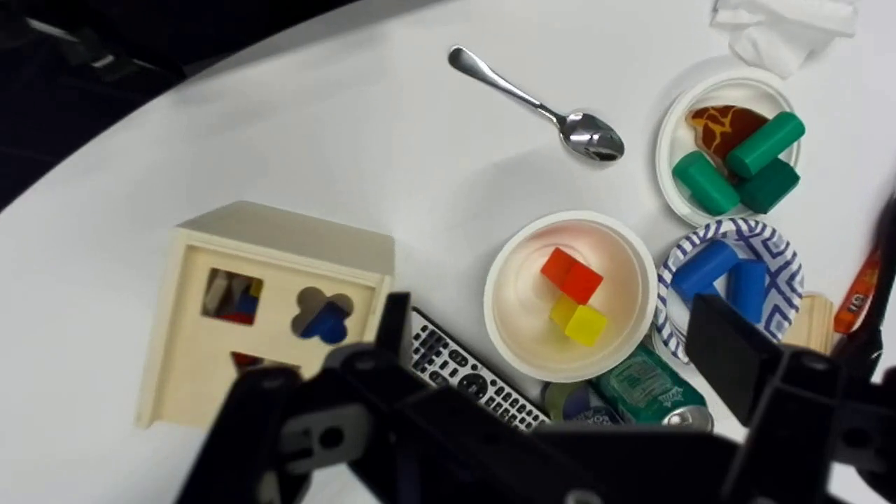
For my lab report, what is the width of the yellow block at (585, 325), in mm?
29 millimetres
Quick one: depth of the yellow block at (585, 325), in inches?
17.2 inches
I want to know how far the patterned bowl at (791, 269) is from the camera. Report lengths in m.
0.476 metres
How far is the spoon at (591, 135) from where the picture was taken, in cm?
45.4 centimetres
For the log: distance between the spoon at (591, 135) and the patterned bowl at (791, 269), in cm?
22.6 centimetres
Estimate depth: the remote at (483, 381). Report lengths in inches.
19.4 inches
